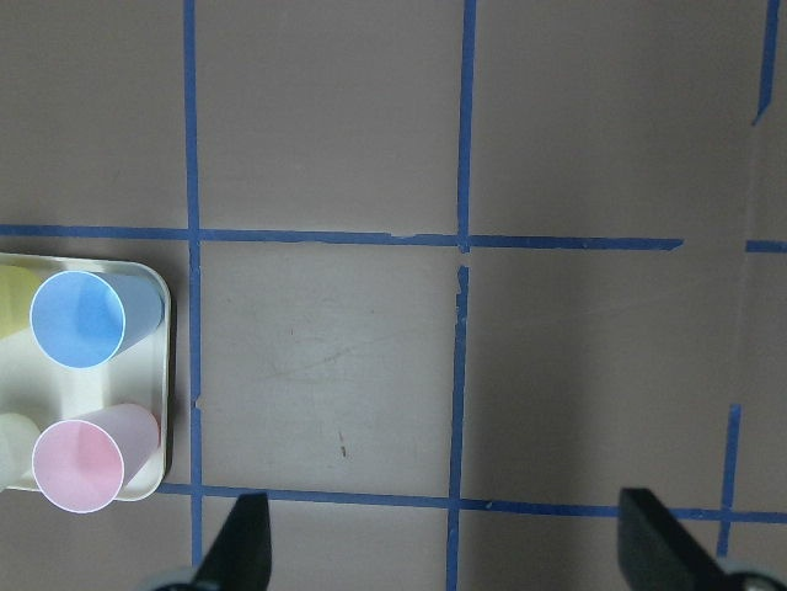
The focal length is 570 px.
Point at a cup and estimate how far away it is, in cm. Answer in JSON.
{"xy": [89, 454], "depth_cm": 50.4}
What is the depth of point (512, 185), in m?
0.488
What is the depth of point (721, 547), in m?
0.512
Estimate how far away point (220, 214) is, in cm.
50.9
